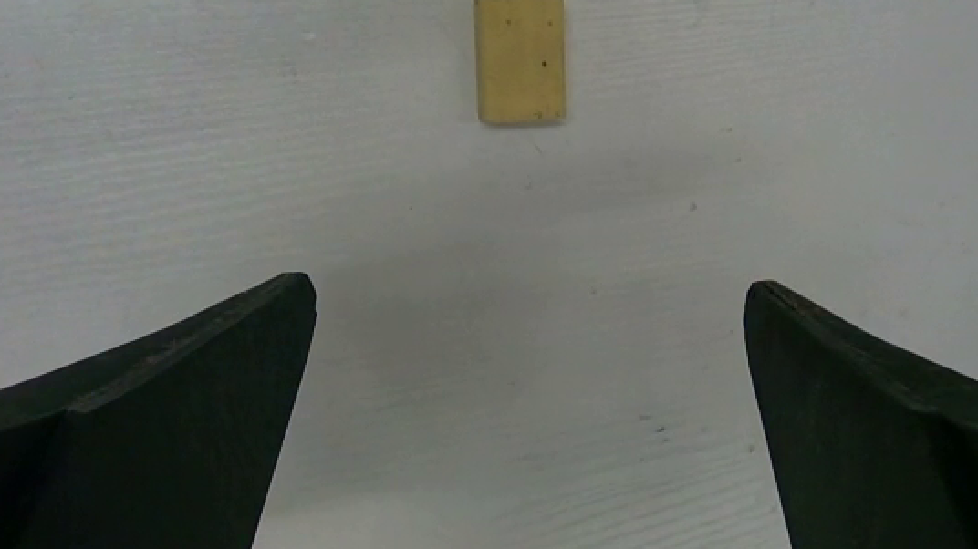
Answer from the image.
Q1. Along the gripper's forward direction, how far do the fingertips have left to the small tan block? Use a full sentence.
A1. In the gripper's forward direction, the gap from the tips to the small tan block measures 6.9 cm.

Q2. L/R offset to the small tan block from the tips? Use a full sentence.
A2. The lateral offset of the small tan block from the gripper fingertips is 0.3 cm to the left.

